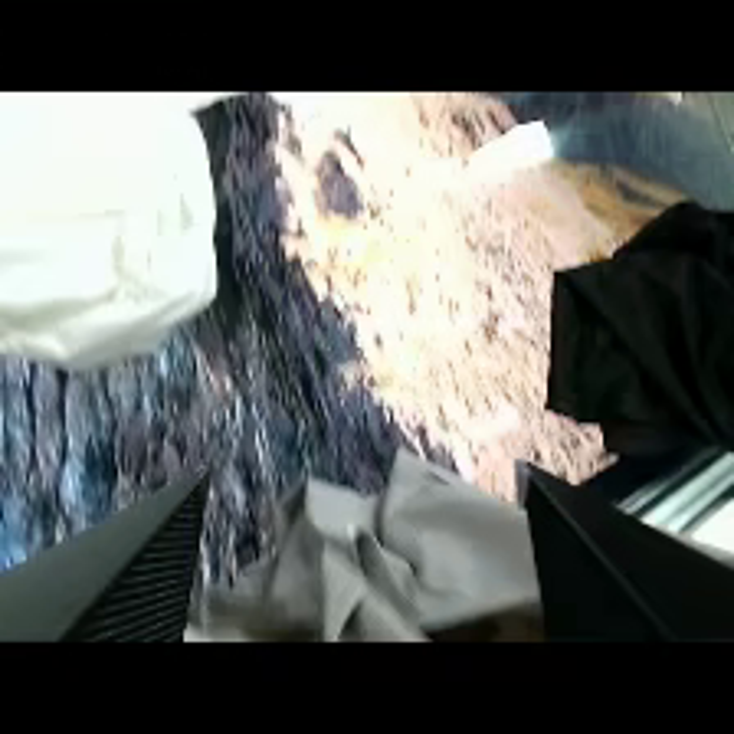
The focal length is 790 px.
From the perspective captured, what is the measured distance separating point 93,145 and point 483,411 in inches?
15.60

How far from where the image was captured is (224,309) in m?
0.583

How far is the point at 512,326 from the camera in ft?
2.470

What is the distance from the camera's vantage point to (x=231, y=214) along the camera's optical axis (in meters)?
0.601

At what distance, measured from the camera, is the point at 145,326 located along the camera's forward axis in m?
0.507

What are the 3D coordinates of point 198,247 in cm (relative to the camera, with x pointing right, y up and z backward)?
(-9.6, 8.8, -52.5)

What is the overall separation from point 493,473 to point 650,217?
41.0 cm

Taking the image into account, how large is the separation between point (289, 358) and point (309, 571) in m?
0.161

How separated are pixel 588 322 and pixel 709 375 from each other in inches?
6.02

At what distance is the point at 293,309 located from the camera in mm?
616

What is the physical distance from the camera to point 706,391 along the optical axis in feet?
2.753

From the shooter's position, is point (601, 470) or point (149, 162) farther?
point (601, 470)

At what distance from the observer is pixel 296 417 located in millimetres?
601

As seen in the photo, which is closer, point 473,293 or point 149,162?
point 149,162

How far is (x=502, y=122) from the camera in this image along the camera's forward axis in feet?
2.620

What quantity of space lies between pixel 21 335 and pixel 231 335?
0.153 m

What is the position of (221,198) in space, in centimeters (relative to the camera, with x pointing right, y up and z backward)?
(-9.2, 13.8, -59.9)

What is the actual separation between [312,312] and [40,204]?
223 mm

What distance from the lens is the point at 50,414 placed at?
0.500 m

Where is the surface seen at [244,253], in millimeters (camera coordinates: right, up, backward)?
(-75, 96, -601)
